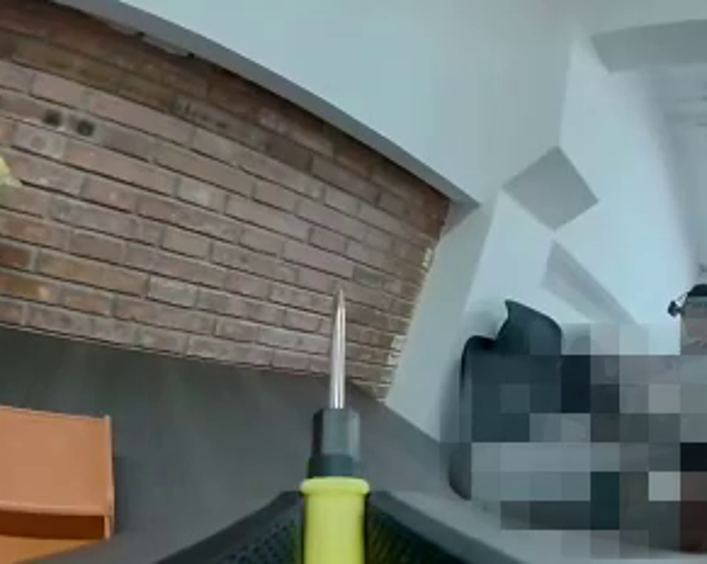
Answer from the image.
Point (210, 416) lies at roughly 57 cm from the camera.
The camera is separated from point (61, 531) by 20 cm.
Point (433, 132) appears at a camera distance of 97 cm.
In this photo, of point (224, 149) and point (387, 402), the more distant one is point (387, 402).
As for point (530, 278) and point (6, 210), the farther away is point (530, 278).
Between point (6, 210) and point (530, 278), the distance is 151 cm.
The distance from point (387, 402) to point (224, 149) is 95 cm.
